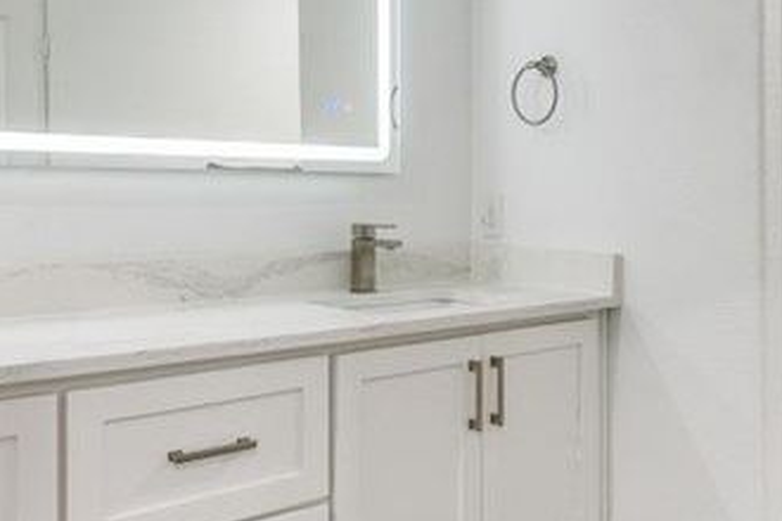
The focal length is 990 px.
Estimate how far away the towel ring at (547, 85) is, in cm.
262.9
